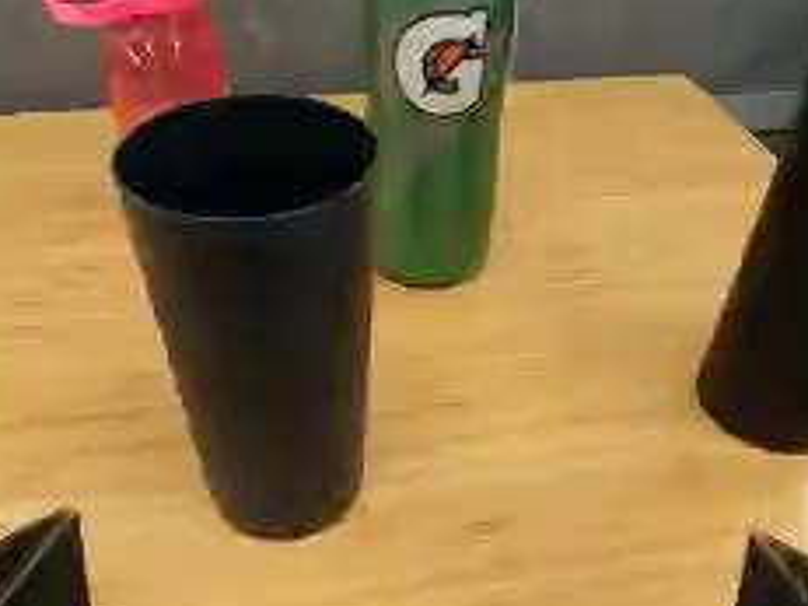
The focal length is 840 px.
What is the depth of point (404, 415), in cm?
42.4
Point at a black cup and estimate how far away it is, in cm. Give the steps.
Location: (243, 183)
Edges: (243, 96), (243, 530)
Apparent span = 530 - 96 = 434 px
Real span ≈ 17.6 cm
Depth = focal length * real span / apparent span = 840 * 17.6 / 434 = 34.1 cm
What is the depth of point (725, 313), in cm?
40.5
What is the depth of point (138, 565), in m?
0.35
